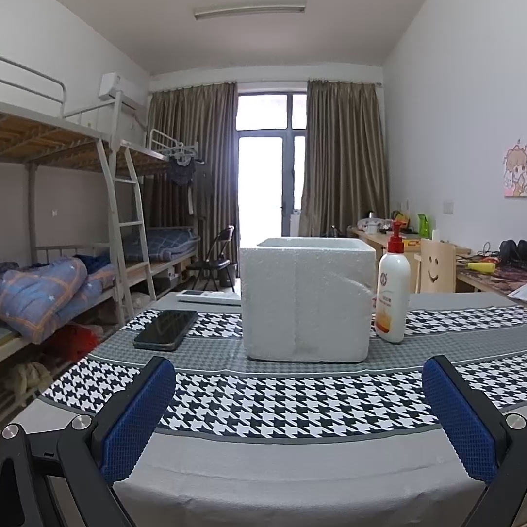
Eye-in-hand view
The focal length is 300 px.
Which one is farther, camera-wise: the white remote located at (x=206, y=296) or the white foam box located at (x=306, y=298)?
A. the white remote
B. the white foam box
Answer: A
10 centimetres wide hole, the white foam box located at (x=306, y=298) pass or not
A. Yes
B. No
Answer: B
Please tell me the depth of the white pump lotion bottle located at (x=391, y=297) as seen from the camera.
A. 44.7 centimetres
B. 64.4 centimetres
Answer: A
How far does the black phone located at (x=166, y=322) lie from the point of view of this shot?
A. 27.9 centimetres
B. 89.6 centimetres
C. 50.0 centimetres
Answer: C
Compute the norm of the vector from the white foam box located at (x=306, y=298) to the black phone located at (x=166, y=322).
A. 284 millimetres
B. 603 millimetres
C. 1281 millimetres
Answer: A
